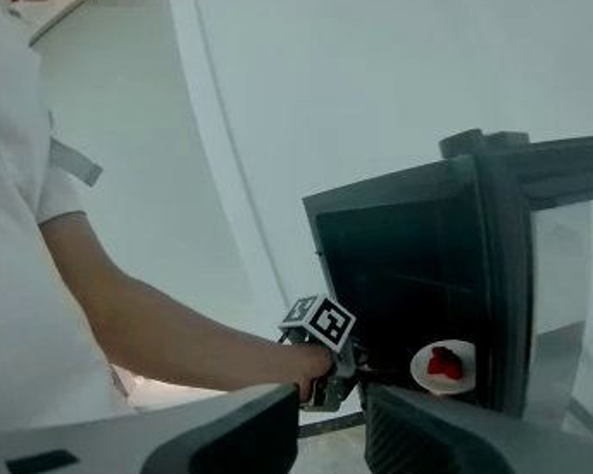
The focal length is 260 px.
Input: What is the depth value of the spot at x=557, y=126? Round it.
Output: 66 centimetres
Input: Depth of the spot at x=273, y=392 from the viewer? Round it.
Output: 9 centimetres
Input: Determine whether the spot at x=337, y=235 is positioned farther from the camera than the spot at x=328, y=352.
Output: yep
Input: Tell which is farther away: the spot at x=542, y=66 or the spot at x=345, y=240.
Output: the spot at x=542, y=66
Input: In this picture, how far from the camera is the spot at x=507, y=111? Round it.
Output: 71 centimetres
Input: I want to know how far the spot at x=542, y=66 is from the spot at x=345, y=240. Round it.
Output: 104 centimetres
